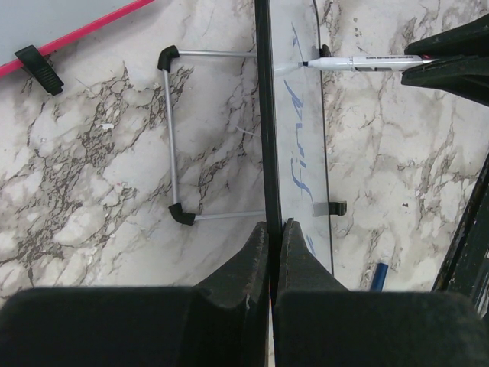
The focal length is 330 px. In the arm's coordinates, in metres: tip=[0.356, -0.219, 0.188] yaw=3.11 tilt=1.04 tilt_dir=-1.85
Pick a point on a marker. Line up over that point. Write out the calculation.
Marker: pixel (398, 63)
Spot straight below the gripper: (212, 228)
Offset right in the image ≈ 0.087 m
Offset up in the image ≈ 0.105 m
Image right, in the arm's axes = (cos(yaw), sin(yaw)) = (cos(3.11), sin(3.11)) = (-1.000, 0.032)
Image up, in the arm's axes = (-sin(yaw), cos(yaw)) = (-0.032, -1.000)
Move = offset right * image right + offset up * image up = 0.087 * (-1.000, 0.032) + 0.105 * (-0.032, -1.000) = (-0.090, -0.102) m
New position = tip + move = (0.356, -0.219) + (-0.090, -0.102) = (0.266, -0.321) m
Length of the move = sqrt((-0.090)^2 + (-0.102)^2) = 0.136 m
Lined up before the move (within 0.02 m)? 0.136 >= 0.02, so no
